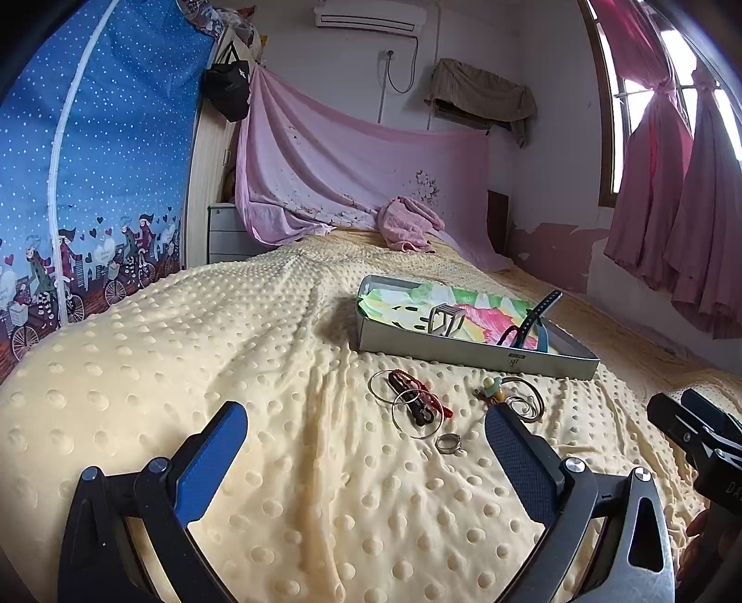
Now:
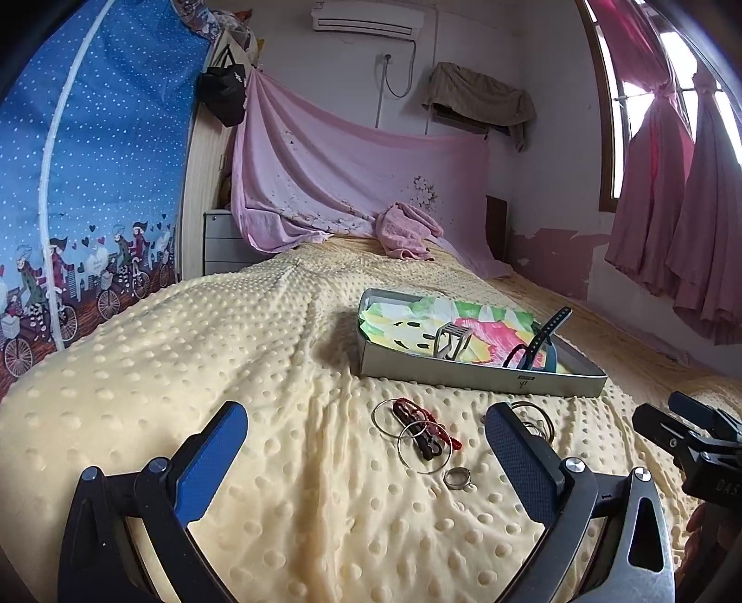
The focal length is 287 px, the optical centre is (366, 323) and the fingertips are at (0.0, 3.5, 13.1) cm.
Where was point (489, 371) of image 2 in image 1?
[481, 347]
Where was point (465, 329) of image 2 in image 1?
[458, 309]
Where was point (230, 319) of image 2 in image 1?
[237, 300]
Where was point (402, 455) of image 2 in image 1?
[396, 419]
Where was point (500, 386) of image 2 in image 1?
[492, 364]
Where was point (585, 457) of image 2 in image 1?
[575, 432]
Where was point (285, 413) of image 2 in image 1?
[287, 378]
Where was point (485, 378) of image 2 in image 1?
[477, 355]
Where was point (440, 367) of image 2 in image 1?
[433, 342]
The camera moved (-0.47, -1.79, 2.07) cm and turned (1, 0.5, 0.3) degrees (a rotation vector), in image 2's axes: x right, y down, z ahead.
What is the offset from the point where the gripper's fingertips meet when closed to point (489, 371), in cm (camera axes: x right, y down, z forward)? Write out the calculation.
Same point in image 1: (481, 347)
Lens distortion: too large to triangulate
Estimated depth ≈ 27.0 cm
Right of the camera ≈ 12.5 cm
Down from the camera ≈ 4.9 cm
From the fingertips = (right, down, depth) - fingertips = (12.5, 4.9, 27.0) - (0.0, 3.5, 13.1) = (12.5, 1.4, 13.9) cm
Between the fingers? no
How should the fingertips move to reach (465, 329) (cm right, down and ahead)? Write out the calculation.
Same point in image 1: (458, 309)
Lens distortion: too large to triangulate
Estimated depth ≈ 30.2 cm
Right of the camera ≈ 10.8 cm
Down from the camera ≈ 0.7 cm
From the fingertips = (right, down, depth) - fingertips = (10.8, 0.7, 30.2) - (0.0, 3.5, 13.1) = (10.8, -2.8, 17.1) cm
Between the fingers? no
